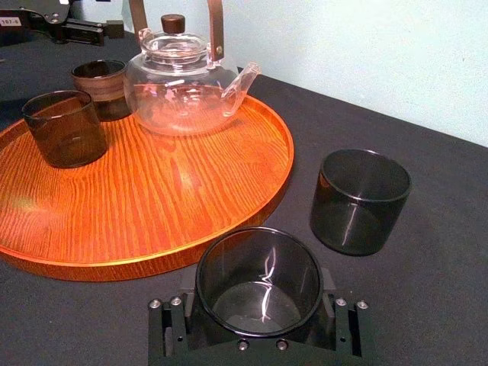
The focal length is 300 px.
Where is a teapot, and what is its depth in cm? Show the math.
Position in the image: (185, 89)
Edge pixels: (161, 31), (218, 128)
Size in the image = √((218 - 161)² + (128 - 31)²) = 113 px
Real size ≈ 12.6 cm
Distance from the camera = focal length × real size / size in the image = 300 × 12.6 / 113 = 33.5 cm
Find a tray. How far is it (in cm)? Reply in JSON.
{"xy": [136, 213], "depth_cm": 27.0}
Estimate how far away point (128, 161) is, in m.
0.332
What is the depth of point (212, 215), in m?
0.268
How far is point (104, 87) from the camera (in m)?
0.365
